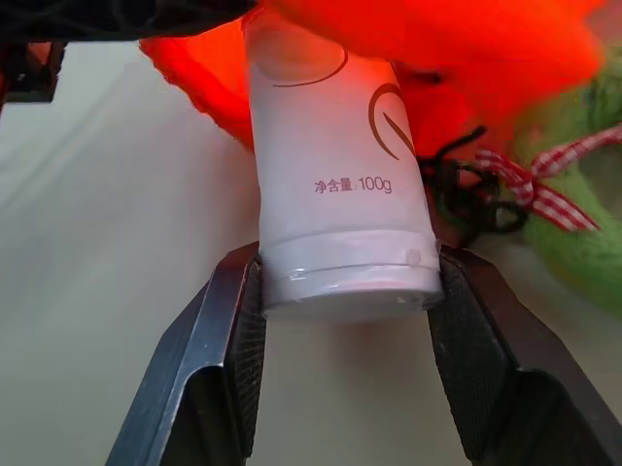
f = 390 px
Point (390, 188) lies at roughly 0.08 m from the camera.
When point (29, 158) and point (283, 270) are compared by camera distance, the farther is point (29, 158).
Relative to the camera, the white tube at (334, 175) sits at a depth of 0.08 m.
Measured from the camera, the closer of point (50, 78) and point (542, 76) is point (542, 76).
